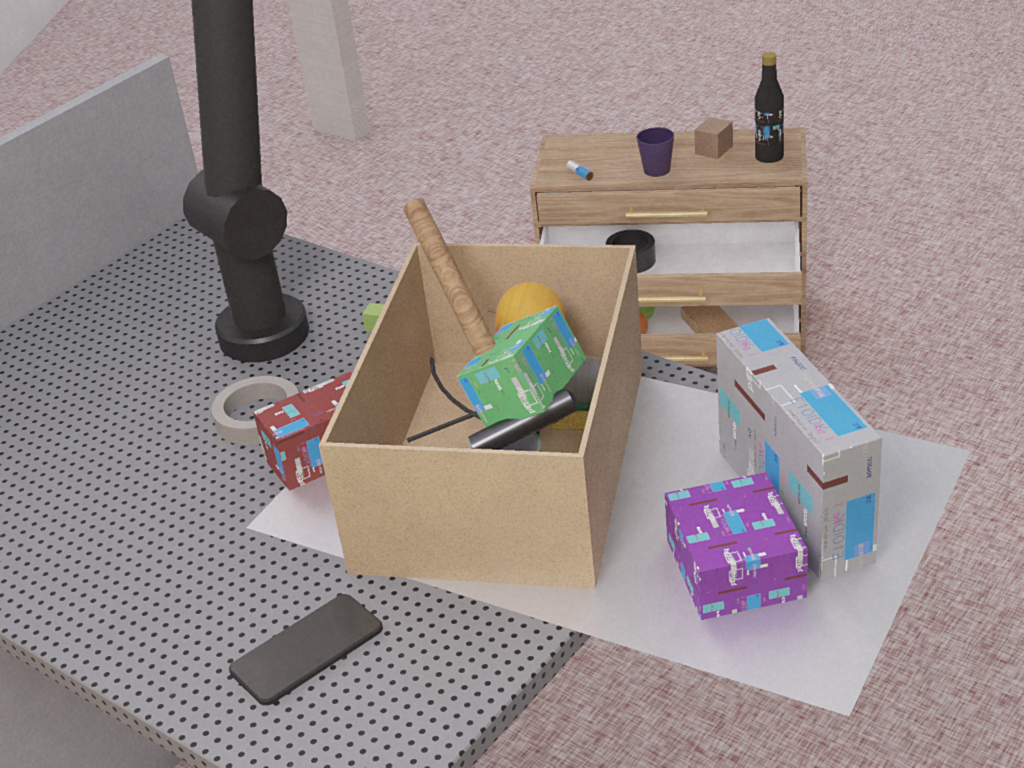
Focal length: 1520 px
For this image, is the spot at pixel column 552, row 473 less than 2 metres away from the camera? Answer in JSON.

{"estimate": true}

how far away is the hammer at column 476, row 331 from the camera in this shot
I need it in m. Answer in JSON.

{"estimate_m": 1.56}

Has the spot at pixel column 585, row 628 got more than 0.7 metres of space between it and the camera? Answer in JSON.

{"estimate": true}

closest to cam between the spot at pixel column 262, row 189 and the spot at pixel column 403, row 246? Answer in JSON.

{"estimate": "spot at pixel column 262, row 189"}

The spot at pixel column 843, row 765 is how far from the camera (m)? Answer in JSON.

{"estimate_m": 2.45}

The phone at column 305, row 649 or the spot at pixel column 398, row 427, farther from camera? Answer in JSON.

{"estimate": "spot at pixel column 398, row 427"}

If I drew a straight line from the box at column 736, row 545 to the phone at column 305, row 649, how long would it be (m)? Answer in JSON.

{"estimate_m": 0.43}

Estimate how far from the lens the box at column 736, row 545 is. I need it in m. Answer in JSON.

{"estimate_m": 1.45}

